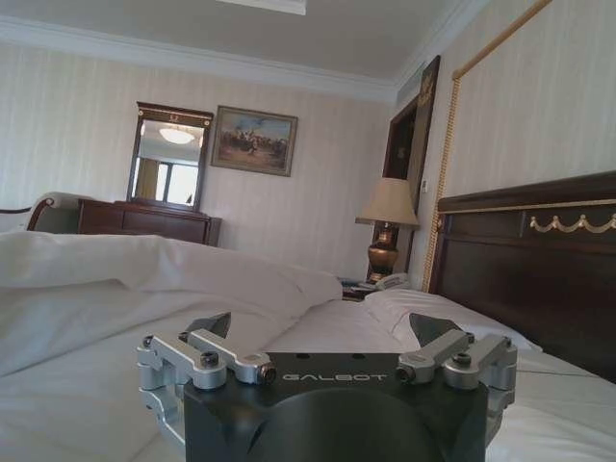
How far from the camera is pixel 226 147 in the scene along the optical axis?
3.77 m

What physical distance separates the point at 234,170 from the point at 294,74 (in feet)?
3.76

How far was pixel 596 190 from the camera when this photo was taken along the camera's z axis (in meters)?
1.04

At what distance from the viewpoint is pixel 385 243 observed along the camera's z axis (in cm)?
254.0

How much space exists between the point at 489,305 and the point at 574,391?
81.8cm

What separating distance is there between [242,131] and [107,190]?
146.8 cm

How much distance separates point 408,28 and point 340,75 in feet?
3.48

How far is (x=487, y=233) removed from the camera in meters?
1.60

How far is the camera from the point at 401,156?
12.109 ft

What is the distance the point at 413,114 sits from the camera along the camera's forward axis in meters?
3.22

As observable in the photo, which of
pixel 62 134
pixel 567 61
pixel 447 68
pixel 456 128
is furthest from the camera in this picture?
pixel 62 134

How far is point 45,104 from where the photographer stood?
3.69m

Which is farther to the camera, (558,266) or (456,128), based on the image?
(456,128)

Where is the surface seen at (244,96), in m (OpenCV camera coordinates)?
(-0.589, -1.384, 3.777)

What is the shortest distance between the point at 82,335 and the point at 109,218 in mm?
3049

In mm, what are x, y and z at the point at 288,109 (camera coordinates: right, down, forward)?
(-155, -1265, 3802)

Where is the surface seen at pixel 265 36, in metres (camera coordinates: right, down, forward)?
(-0.332, -1.716, 3.237)

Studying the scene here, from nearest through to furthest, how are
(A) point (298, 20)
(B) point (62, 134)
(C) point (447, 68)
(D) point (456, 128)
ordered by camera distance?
1. (D) point (456, 128)
2. (C) point (447, 68)
3. (A) point (298, 20)
4. (B) point (62, 134)

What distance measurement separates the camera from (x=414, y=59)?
3.21 metres

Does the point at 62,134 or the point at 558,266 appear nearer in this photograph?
the point at 558,266

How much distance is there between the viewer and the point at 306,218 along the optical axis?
3.85 m

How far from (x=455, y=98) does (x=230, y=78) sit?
7.699ft

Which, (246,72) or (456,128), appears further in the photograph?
(246,72)
